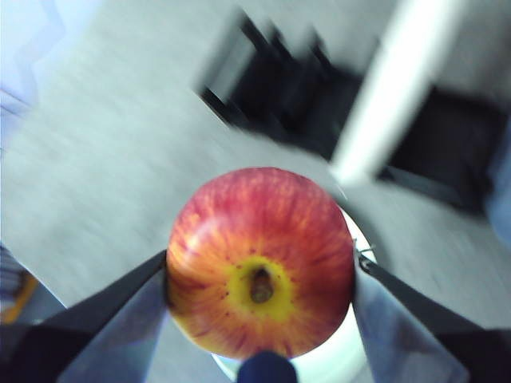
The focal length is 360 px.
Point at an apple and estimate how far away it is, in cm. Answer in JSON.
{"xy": [259, 250], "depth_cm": 10.8}
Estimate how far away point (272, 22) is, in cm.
53.2
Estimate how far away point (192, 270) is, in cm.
10.9
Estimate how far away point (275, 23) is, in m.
0.529
